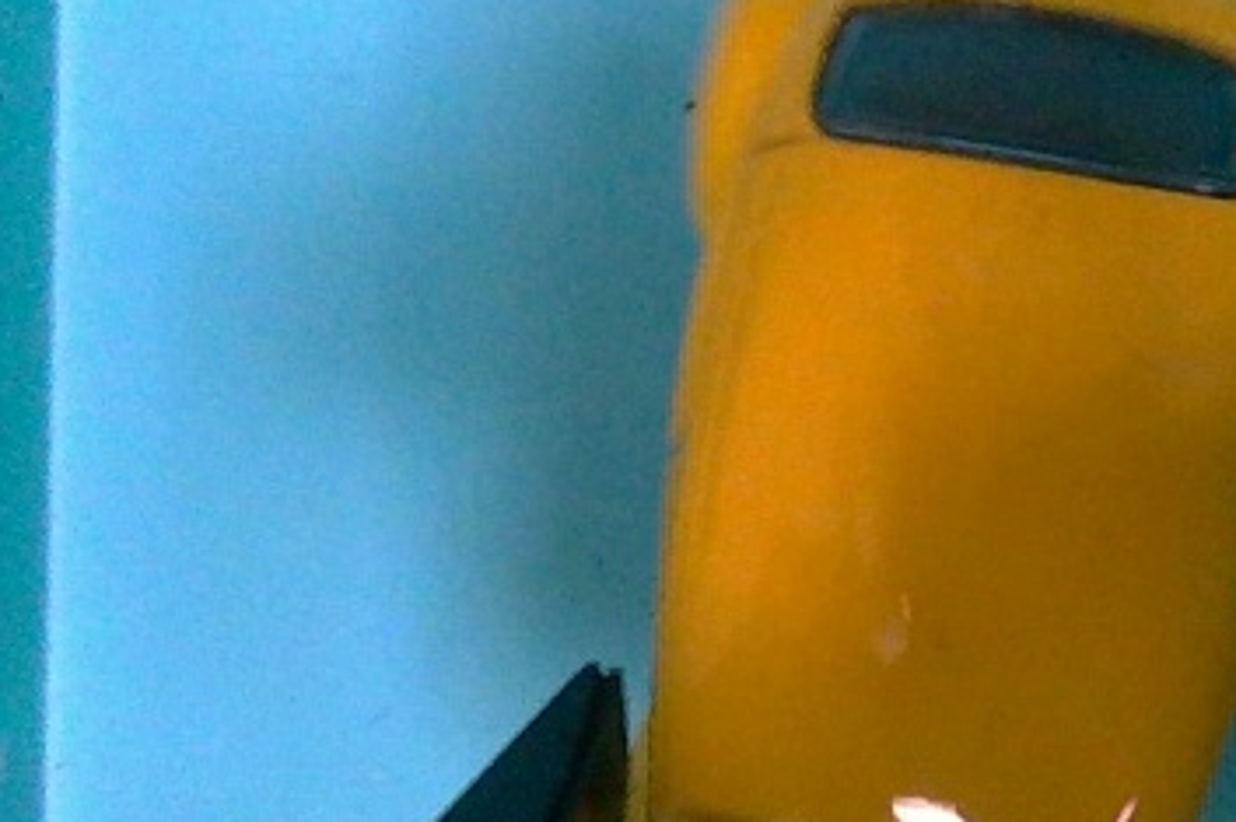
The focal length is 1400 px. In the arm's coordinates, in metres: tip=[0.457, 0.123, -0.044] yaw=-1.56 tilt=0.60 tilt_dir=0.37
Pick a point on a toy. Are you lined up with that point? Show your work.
Toy: pixel (1027, 169)
Spot straight below the gripper: (951, 674)
Offset right in the picture: about 0.006 m
Offset up in the picture: about 0.034 m
Picture right, in the arm's axes = (cos(yaw), sin(yaw)) = (cos(-1.56), sin(-1.56)) = (0.011, -1.000)
Picture up, in the arm's axes = (-sin(yaw), cos(yaw)) = (1.000, 0.011)
Move = offset right * picture right + offset up * picture up = 0.006 * (0.011, -1.000) + 0.034 * (1.000, 0.011) = (0.034, -0.006) m
New position = tip + move = (0.457, 0.123) + (0.034, -0.006) = (0.491, 0.117) m
Length of the move = sqrt(0.034^2 + (-0.006)^2) = 0.035 m
Lined up (within 0.02 m)? 0.035 >= 0.02, so no
